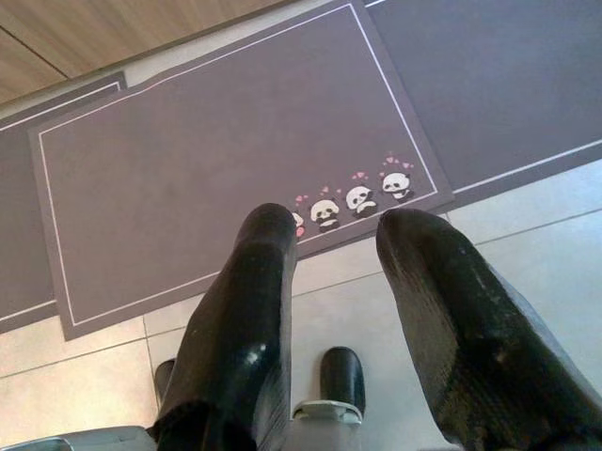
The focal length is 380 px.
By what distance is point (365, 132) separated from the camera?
667 mm

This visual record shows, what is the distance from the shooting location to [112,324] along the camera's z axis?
68.5 centimetres

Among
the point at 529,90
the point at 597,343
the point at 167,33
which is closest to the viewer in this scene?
the point at 597,343

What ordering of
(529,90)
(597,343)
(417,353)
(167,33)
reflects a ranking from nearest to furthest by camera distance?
(417,353)
(597,343)
(529,90)
(167,33)

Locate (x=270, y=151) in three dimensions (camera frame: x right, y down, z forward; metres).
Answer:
(-0.055, -0.122, 0.691)

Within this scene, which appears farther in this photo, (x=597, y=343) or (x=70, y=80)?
(x=70, y=80)

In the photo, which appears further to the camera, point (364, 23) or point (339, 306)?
point (364, 23)

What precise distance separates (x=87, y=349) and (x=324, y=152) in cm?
55.8

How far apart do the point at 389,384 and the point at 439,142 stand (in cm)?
40.3

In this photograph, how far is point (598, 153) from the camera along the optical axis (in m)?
0.600

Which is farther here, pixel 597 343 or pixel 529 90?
pixel 529 90

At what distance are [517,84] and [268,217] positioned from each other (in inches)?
27.96

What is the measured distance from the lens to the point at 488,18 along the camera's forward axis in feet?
2.219

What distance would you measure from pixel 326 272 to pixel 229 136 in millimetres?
310

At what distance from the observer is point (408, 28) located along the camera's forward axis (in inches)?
27.50

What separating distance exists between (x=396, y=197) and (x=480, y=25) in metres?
0.352

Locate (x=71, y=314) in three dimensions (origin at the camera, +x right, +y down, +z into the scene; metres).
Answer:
(-0.426, 0.178, 0.701)

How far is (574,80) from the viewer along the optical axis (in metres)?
0.629

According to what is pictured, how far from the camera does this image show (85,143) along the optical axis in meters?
0.771

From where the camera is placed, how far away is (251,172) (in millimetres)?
690

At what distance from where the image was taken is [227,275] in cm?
6.8

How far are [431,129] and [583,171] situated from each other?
9.60 inches

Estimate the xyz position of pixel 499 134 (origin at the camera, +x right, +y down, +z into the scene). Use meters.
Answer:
(0.333, -0.140, 0.630)
